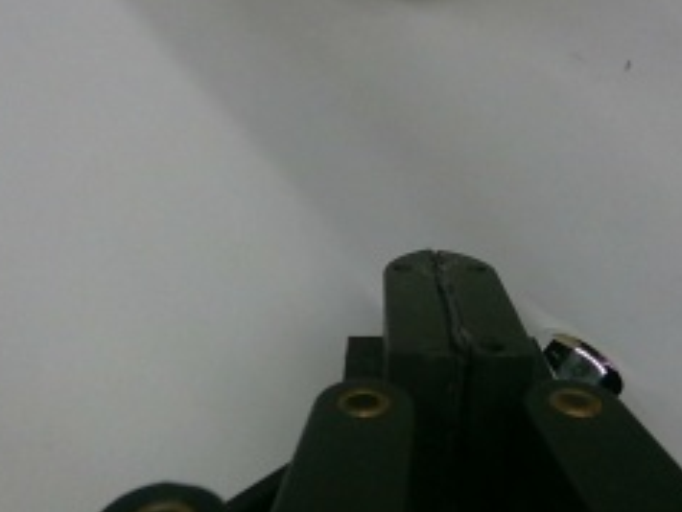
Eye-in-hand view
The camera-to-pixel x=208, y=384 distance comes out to 0.114 m.
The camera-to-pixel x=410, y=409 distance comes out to 0.068 m.
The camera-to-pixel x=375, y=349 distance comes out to 0.087 m.
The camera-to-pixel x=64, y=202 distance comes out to 0.125 m.
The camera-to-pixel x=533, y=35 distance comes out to 0.144 m.
